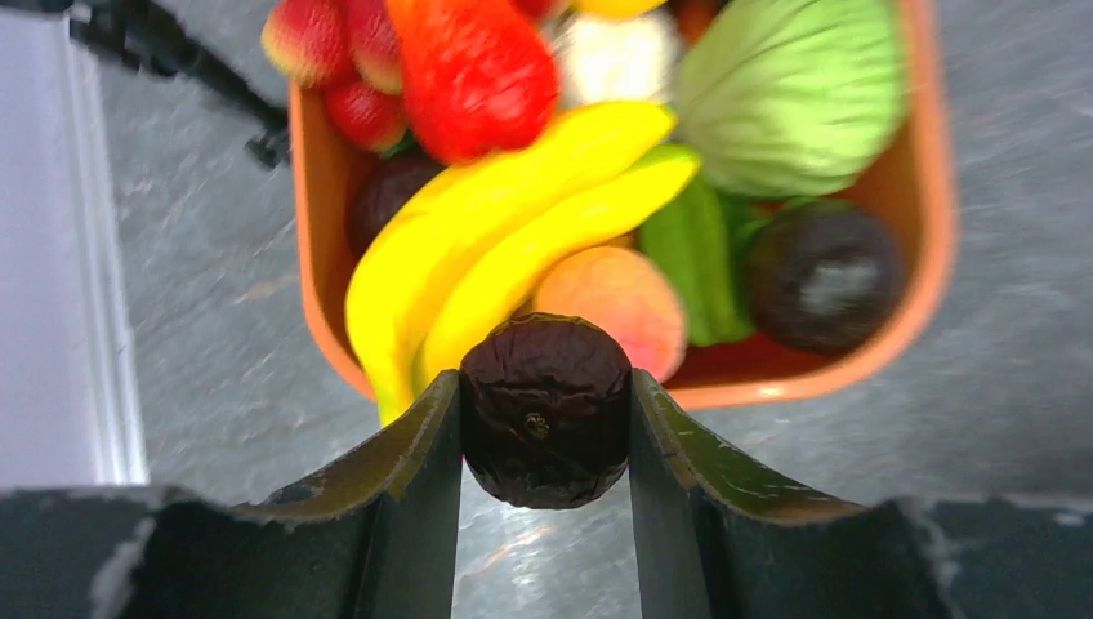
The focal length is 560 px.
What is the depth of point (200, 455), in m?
0.408
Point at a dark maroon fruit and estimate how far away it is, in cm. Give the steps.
Location: (544, 377)
Opposite edges: (545, 314), (545, 508)
Span in the image = 508 - 314 = 194 px
Physical span ~ 4.8 cm
Depth = focal length * physical span / span in the image = 560 * 4.8 / 194 = 13.9 cm
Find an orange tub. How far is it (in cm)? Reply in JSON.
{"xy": [749, 373], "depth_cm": 24.5}
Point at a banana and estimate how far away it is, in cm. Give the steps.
Location: (487, 196)
Opposite edges: (357, 357), (599, 103)
Span in the image = sqrt((599 - 357)**2 + (357 - 103)**2) = 351 px
Physical span ~ 13.7 cm
Depth = focal length * physical span / span in the image = 560 * 13.7 / 351 = 21.9 cm
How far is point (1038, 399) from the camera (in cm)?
38.1
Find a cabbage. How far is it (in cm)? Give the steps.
Location: (790, 83)
Opposite edges: (676, 99), (905, 99)
Span in the image = 905 - 676 = 229 px
Physical span ~ 9.3 cm
Depth = focal length * physical span / span in the image = 560 * 9.3 / 229 = 22.7 cm
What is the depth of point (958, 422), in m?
0.383
